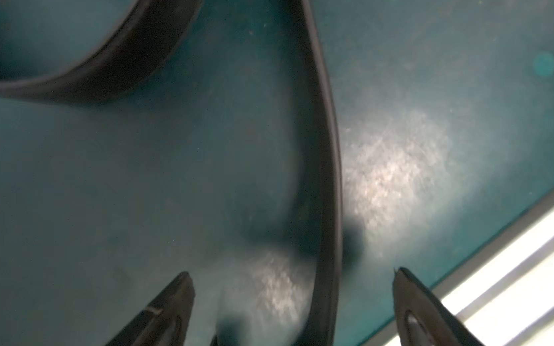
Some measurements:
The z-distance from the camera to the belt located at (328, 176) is 11 cm.
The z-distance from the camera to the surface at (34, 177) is 13 cm.
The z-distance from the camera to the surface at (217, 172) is 12 cm.
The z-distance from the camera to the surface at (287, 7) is 11 cm.
